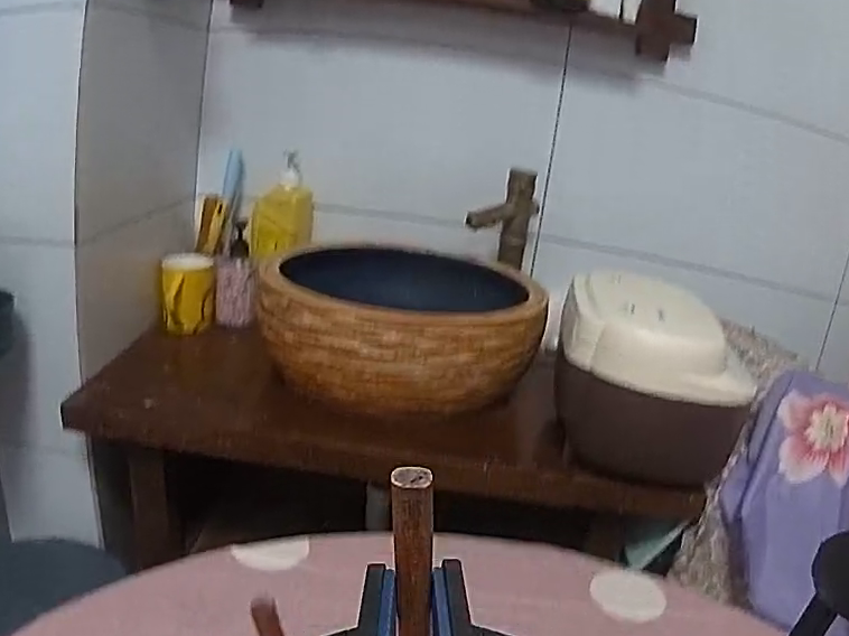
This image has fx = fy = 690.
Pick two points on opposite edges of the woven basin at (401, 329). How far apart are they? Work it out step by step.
Physical span ≈ 35.3 cm
Opposite edges: (256, 329), (541, 336)
Apparent span = sqrt((541 - 256)^2 + (336 - 329)^2) = 285 px
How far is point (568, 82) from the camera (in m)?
1.012
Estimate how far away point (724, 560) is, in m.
0.774
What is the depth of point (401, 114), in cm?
105.4
